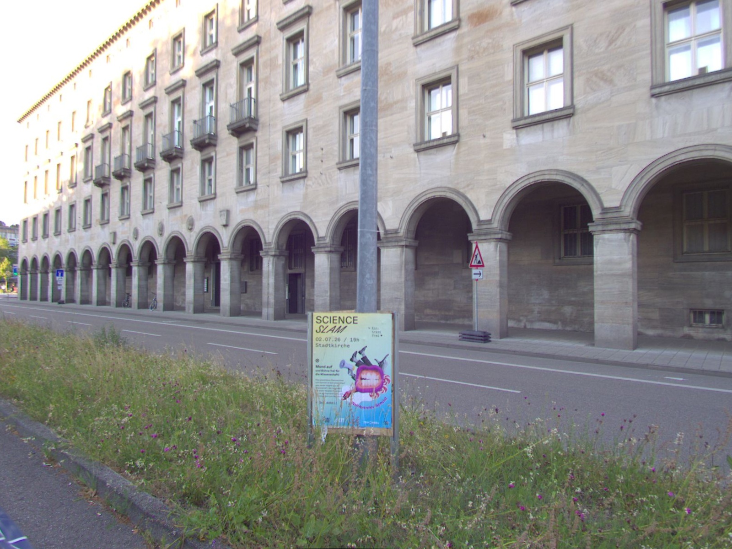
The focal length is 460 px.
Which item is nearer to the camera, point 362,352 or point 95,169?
point 362,352

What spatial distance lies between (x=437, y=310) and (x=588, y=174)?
28.3 ft

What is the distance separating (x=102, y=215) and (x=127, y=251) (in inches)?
177

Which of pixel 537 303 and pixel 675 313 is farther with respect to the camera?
pixel 537 303

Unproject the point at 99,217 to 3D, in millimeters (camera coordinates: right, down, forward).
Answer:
(-21079, -4393, 34963)

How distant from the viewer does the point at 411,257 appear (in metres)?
17.2

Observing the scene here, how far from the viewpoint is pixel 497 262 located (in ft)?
48.2

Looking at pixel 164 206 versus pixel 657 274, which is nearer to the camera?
pixel 657 274

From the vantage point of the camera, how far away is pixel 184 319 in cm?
2370

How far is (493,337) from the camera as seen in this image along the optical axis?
14645mm

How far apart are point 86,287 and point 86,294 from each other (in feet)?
2.09

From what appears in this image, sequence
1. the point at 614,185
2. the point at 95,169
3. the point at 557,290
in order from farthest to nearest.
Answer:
1. the point at 95,169
2. the point at 557,290
3. the point at 614,185

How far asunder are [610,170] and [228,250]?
703 inches

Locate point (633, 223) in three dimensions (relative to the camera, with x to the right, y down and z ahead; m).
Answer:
(6.99, -1.32, 12.34)

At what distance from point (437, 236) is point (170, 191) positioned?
58.0 feet

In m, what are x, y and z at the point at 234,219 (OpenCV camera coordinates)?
(-6.92, -2.79, 23.59)

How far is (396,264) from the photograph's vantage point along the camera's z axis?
17092 mm

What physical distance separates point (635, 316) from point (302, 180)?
1381 centimetres

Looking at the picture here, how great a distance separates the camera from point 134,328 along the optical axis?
59.9 ft

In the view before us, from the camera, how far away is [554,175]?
1361cm

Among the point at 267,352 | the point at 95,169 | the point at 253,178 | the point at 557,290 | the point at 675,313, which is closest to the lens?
the point at 267,352

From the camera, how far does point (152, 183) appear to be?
29487 millimetres

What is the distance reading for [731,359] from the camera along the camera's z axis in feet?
35.6
